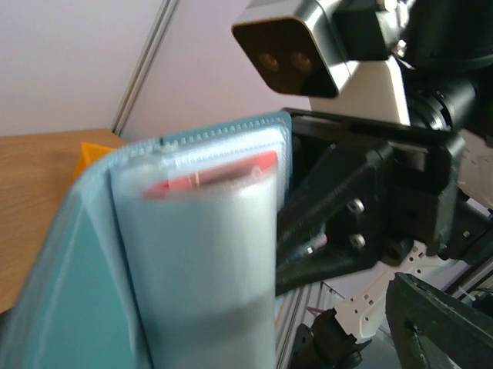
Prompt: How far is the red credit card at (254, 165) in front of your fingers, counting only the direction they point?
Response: 1.0 in ahead.

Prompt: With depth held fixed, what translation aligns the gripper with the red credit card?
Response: About 0.1 in right and 1.3 in up.

